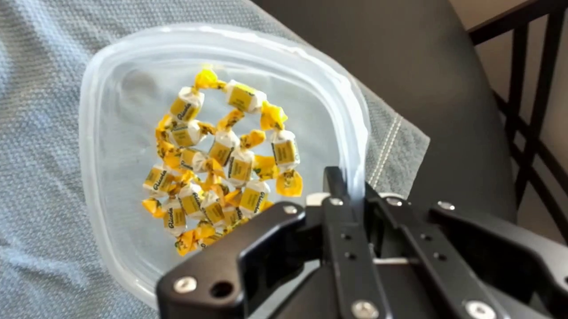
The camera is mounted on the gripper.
Input: Find the distance between the spot at [433, 169] and the camera.
Output: About 0.508 m.
Input: How far is the spot at [495, 130] from me, looking through this camera?
Output: About 0.587 m.
Input: Estimate the extra distance from the camera to the spot at [385, 149] compared with the spot at [57, 180].
Output: About 0.173 m.
Input: Estimate the camera's range to the spot at [369, 37].
Output: About 0.443 m.
Input: Which is at less depth: the spot at [390, 148] or the spot at [344, 278]?
Output: The spot at [344, 278].
